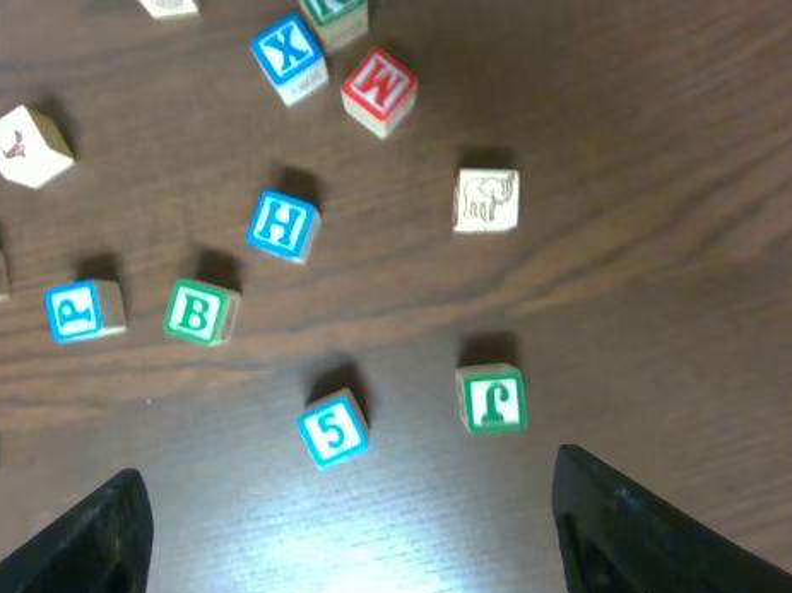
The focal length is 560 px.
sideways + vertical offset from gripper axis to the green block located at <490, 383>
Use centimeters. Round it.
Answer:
8 cm right; 8 cm down
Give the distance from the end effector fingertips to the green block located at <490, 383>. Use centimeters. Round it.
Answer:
around 21 cm
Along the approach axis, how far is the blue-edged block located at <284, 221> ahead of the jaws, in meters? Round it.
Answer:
around 0.22 m
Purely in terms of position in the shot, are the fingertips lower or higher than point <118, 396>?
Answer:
lower
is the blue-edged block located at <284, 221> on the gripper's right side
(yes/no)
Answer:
no
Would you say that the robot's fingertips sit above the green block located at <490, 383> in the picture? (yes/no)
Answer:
no
